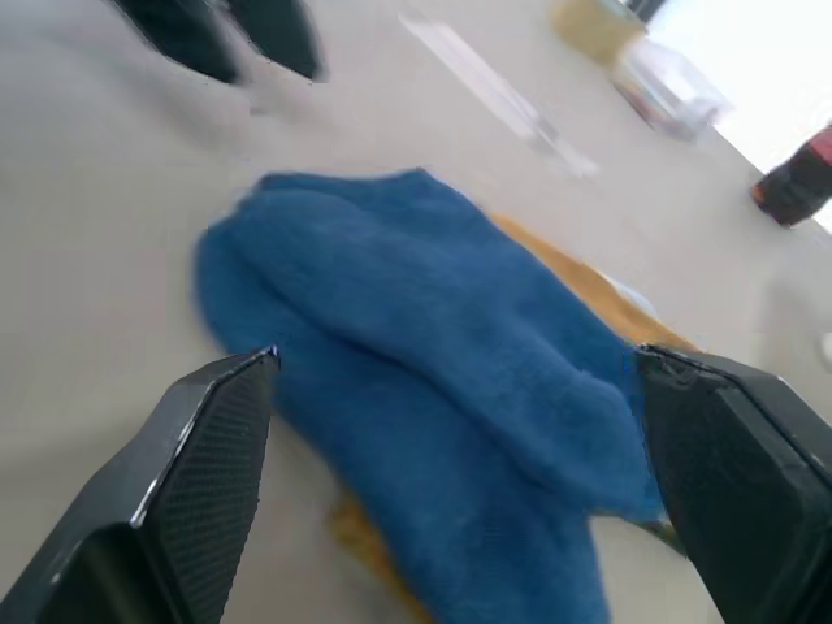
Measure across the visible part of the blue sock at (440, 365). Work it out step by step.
Actual size ~ 17.1 cm
Opposite edges: (290, 174), (599, 567)
Size in the image = sqrt((599 - 290)**2 + (567 - 174)**2) = 500 px
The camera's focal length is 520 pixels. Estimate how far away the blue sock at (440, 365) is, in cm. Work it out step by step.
Distance = focal length * actual size / size in the image = 520 * 17.1 / 500 = 17.8 cm
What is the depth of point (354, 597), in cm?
13.0
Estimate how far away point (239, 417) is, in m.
0.081
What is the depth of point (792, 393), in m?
0.069
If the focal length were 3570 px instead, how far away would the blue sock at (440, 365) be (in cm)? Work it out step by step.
Distance = focal length * actual size / size in the image = 3570 * 17.1 / 500 = 122.1 cm
